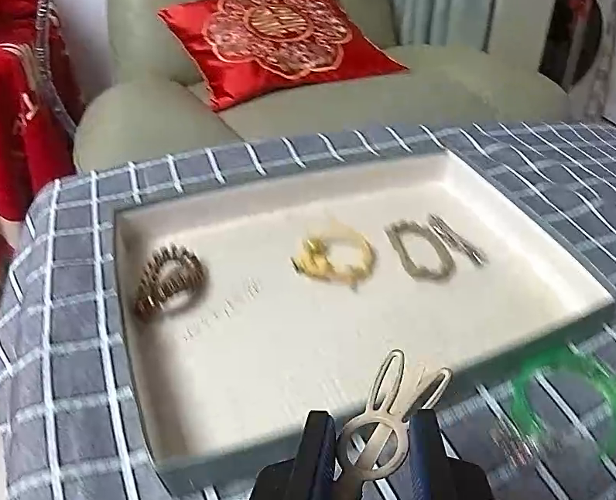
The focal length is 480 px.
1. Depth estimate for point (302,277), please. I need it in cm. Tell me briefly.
Approximately 31.5 centimeters.
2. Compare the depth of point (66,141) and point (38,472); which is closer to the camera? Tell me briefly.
Point (38,472), I think.
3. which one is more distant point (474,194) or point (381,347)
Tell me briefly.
Probably point (474,194).
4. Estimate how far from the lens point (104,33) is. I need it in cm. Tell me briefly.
It's 136.2 centimeters away.
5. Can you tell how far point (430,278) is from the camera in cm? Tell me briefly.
About 31.5 centimeters.
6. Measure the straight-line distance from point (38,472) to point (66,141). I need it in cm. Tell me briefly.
They're about 69.3 centimeters apart.
